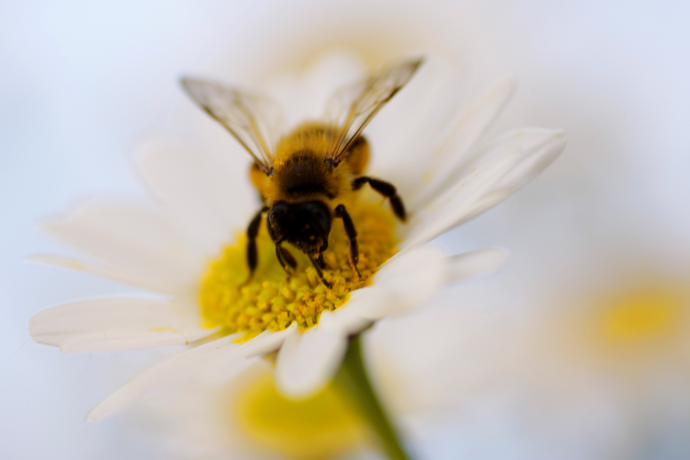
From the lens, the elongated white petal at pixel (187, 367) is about 36 millimeters away.
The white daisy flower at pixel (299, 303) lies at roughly 43 millimeters from the camera.
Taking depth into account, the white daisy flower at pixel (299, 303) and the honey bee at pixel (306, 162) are 7 millimeters apart.
